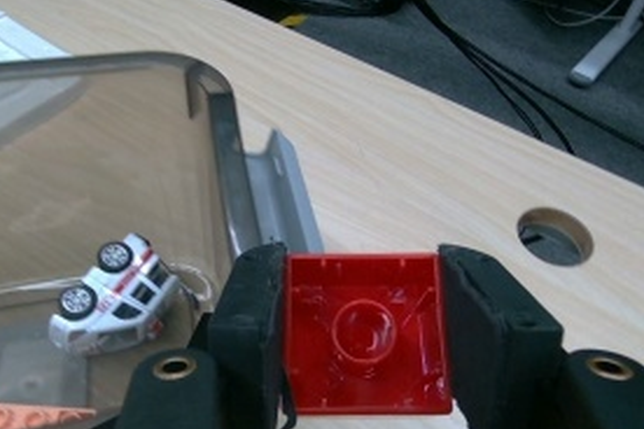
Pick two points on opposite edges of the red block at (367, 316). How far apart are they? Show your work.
Real span: about 3.1 cm
Opposite edges: (367, 255), (367, 413)
Span in the image = 413 - 255 = 158 px
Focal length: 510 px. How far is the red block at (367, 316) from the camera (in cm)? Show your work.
Depth = focal length * real span / span in the image = 510 * 3.1 / 158 = 10.0 cm
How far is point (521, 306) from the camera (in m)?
0.076
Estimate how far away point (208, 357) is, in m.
0.071
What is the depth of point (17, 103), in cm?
21.4
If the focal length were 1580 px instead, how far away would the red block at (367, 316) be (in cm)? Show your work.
Depth = focal length * real span / span in the image = 1580 * 3.1 / 158 = 31.0 cm
